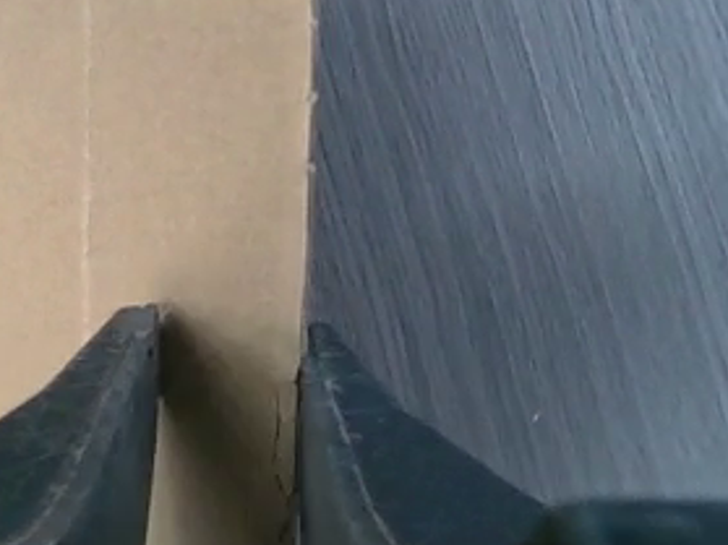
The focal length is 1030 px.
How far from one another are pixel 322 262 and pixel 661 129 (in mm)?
111

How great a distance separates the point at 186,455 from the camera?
14.4 centimetres

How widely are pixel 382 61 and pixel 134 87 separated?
17.8 centimetres

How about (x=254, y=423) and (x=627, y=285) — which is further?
(x=627, y=285)

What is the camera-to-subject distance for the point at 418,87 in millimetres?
324

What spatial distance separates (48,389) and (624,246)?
24.1 cm

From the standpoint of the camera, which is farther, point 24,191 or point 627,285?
point 627,285

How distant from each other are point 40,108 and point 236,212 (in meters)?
0.070

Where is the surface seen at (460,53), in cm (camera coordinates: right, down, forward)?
(3.0, -6.9, 32.4)

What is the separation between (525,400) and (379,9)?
0.130m

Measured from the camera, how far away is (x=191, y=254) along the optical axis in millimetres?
143

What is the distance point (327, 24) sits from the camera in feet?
1.067

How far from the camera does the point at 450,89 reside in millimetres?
324

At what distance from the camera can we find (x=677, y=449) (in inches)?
12.43

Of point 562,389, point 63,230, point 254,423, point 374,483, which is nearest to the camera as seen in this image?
point 374,483

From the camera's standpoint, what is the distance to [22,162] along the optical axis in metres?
0.192

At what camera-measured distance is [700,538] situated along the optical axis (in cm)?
3.6

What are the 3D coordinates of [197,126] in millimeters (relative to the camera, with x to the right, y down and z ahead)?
(-24, -21, 142)

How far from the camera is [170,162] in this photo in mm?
148

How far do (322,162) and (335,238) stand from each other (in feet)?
0.080

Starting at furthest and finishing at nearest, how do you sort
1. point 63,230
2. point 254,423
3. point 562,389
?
1. point 562,389
2. point 63,230
3. point 254,423

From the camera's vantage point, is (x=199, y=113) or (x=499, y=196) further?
(x=499, y=196)

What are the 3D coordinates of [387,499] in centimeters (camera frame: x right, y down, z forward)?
(0.2, 1.8, 8.2)
